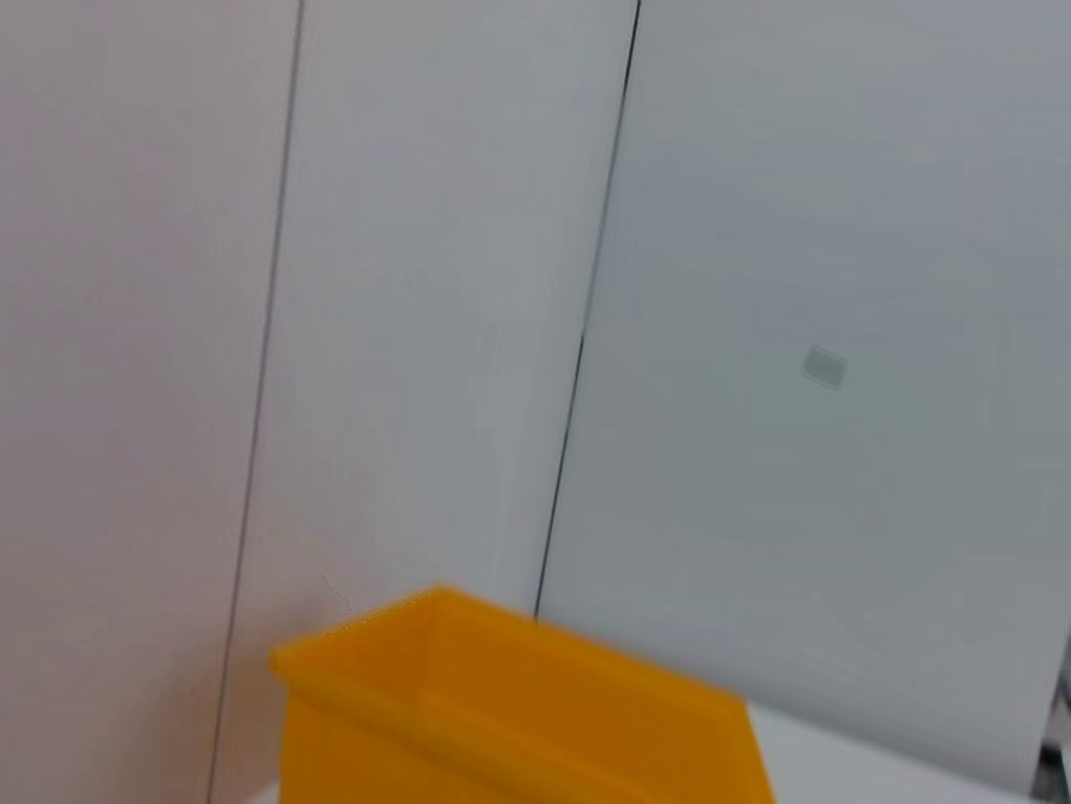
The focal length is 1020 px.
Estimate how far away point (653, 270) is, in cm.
82.2
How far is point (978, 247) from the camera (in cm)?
72.6
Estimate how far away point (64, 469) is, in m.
0.414
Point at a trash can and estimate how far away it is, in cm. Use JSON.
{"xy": [502, 704], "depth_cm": 55.1}
